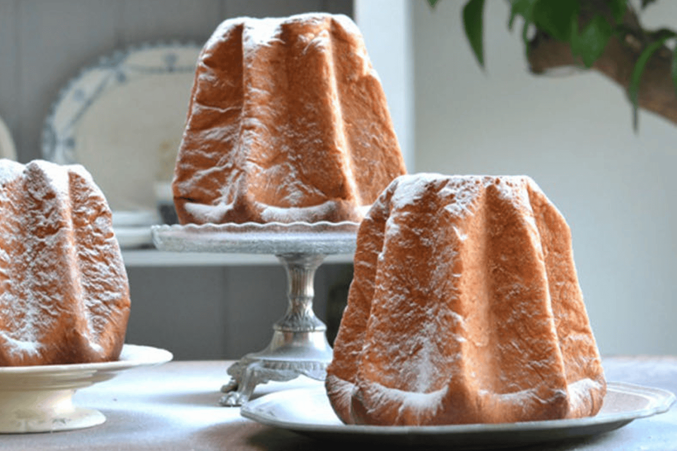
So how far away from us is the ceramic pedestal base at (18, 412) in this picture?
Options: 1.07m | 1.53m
1.53m

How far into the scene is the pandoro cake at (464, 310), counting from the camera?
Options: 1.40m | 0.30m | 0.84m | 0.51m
1.40m

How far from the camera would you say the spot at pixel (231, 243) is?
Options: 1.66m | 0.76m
1.66m

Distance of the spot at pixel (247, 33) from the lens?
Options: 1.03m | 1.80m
1.80m

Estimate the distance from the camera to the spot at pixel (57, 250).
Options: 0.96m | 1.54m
1.54m

